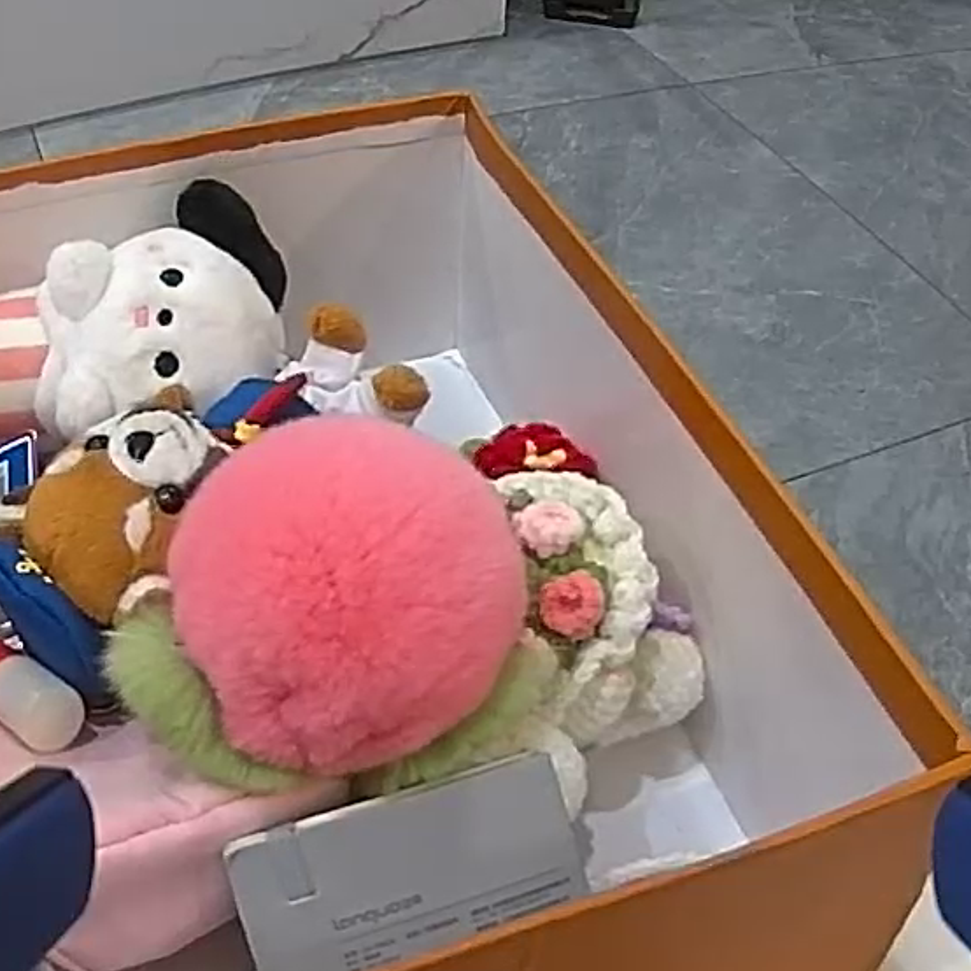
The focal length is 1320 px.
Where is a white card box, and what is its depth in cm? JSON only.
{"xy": [412, 900], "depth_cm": 28.8}
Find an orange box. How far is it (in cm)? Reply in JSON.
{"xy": [544, 961], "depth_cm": 22.9}
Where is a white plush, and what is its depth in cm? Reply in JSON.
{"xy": [158, 339], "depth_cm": 37.5}
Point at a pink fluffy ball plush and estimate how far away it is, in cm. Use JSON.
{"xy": [342, 610], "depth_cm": 27.9}
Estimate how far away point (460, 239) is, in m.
0.467
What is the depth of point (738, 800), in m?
0.360
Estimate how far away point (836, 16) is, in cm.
179.8
